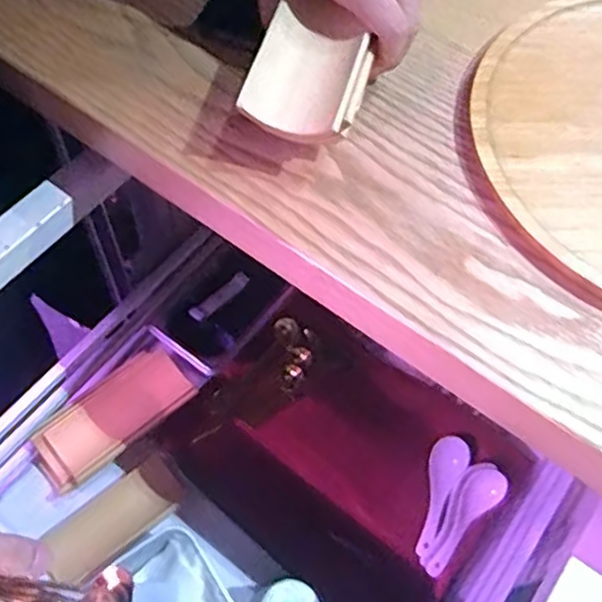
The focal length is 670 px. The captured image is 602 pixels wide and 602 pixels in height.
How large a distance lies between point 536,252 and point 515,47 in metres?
0.172

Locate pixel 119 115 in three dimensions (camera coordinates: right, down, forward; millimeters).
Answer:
(-123, -126, 448)

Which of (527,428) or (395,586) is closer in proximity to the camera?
(527,428)

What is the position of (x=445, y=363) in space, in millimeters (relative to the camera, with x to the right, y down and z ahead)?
(84, 36, 388)

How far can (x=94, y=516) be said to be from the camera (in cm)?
72.5

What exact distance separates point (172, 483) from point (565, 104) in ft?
1.760

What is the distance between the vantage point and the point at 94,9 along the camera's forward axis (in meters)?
0.495

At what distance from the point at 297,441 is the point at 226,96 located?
0.436 metres

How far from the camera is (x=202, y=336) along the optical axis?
2.607ft

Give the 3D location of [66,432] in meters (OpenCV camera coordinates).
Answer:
(-0.255, 0.142, 0.711)

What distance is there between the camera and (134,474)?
2.401 ft

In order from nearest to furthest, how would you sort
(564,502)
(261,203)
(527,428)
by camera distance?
1. (527,428)
2. (261,203)
3. (564,502)

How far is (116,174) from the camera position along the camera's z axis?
0.550 m

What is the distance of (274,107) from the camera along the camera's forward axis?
1.311 feet

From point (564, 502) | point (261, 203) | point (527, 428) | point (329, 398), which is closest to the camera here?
point (527, 428)

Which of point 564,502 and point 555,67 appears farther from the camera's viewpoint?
point 564,502

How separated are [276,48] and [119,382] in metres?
0.455

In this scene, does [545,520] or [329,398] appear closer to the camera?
[545,520]

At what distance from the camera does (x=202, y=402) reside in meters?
0.782

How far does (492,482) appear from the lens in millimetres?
731

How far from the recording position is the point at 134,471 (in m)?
0.732

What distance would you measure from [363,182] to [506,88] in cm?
12.6

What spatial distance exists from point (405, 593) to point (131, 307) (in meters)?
0.437
